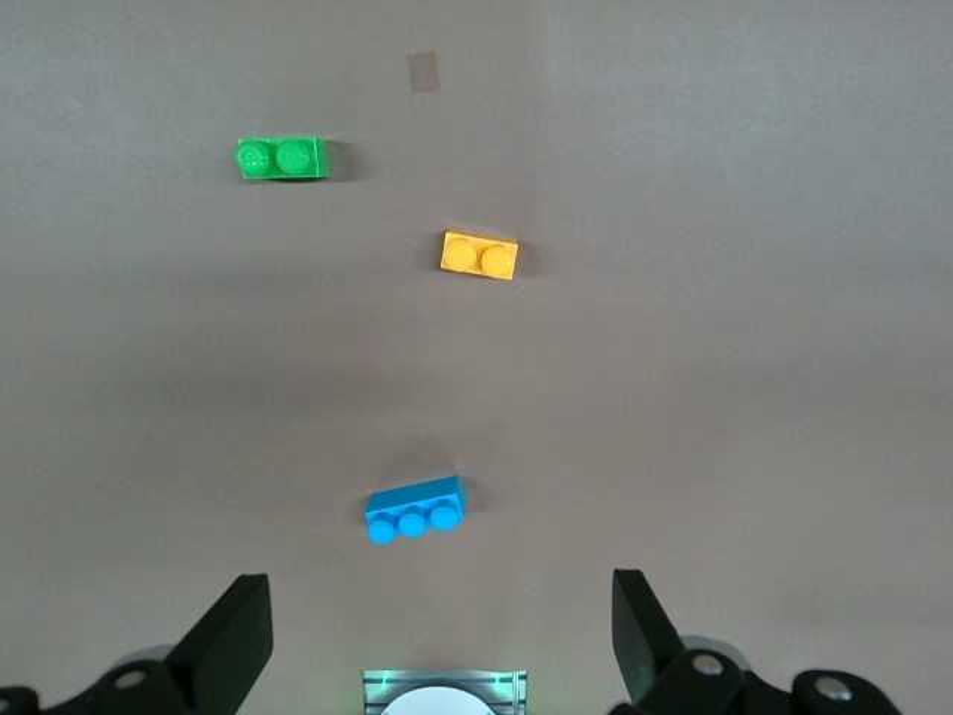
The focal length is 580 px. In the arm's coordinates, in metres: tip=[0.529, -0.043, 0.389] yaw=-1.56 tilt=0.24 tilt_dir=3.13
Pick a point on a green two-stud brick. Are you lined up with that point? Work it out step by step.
Green two-stud brick: at (286, 157)
Going straight down, the gripper lands at: (472, 292)
Gap right in the image: about -0.143 m
Gap up in the image: about 0.122 m
Image right, in the arm's axes = (cos(yaw), sin(yaw)) = (cos(-1.56), sin(-1.56)) = (0.011, -1.000)
Image up, in the arm's axes = (-sin(yaw), cos(yaw)) = (1.000, 0.011)
Move = gap right * image right + gap up * image up = -0.143 * (0.011, -1.000) + 0.122 * (1.000, 0.011) = (0.120, 0.144) m
Target = tip + move = (0.529, -0.043) + (0.120, 0.144) = (0.649, 0.101) m
Length of the move = sqrt(0.120^2 + 0.144^2) = 0.187 m
Lined up (within 0.02 m)? 0.187 >= 0.02, so no
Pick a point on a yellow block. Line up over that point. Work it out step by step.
Yellow block: at (468, 253)
Going straight down, the gripper lands at: (472, 292)
Gap right in the image: about -0.002 m
Gap up in the image: about 0.042 m
Image right, in the arm's axes = (cos(yaw), sin(yaw)) = (cos(-1.56), sin(-1.56)) = (0.011, -1.000)
Image up, in the arm's axes = (-sin(yaw), cos(yaw)) = (1.000, 0.011)
Move = gap right * image right + gap up * image up = -0.002 * (0.011, -1.000) + 0.042 * (1.000, 0.011) = (0.042, 0.002) m
Target = tip + move = (0.529, -0.043) + (0.042, 0.002) = (0.571, -0.041) m
Length of the move = sqrt(0.042^2 + 0.002^2) = 0.042 m
Lined up before the move (within 0.02 m)? 0.042 >= 0.02, so no
